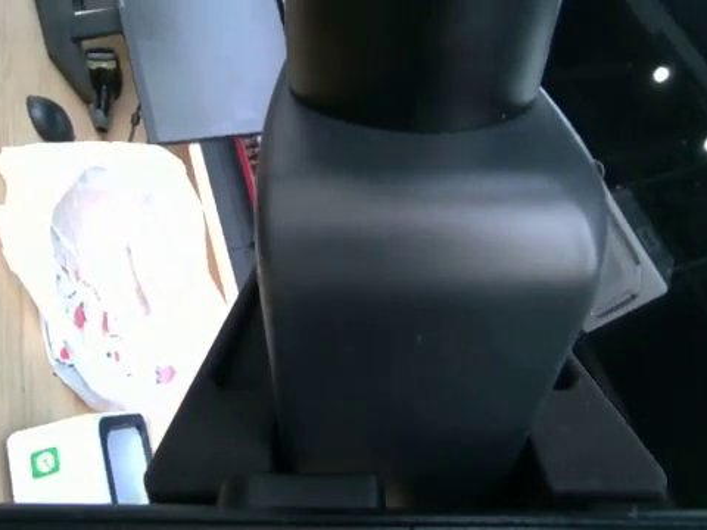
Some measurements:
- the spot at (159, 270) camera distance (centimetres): 67.7
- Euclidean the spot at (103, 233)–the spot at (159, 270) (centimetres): 8.9
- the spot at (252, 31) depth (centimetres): 93.5
